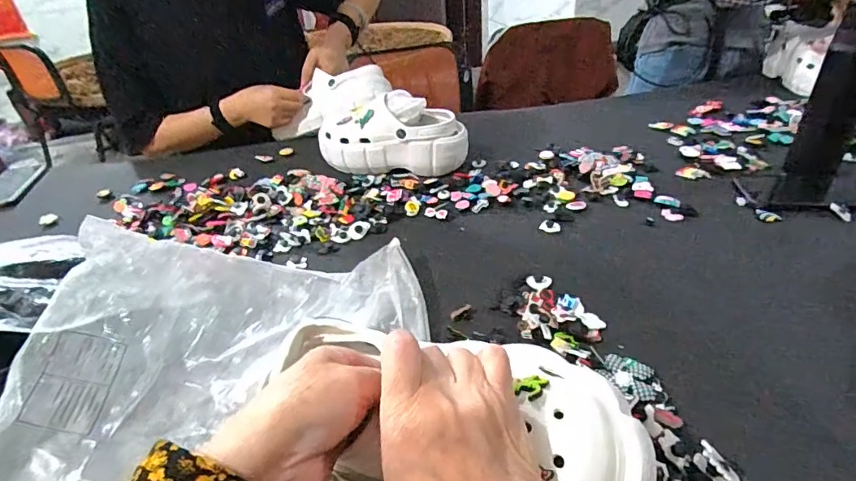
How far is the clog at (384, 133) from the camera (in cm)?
81.0
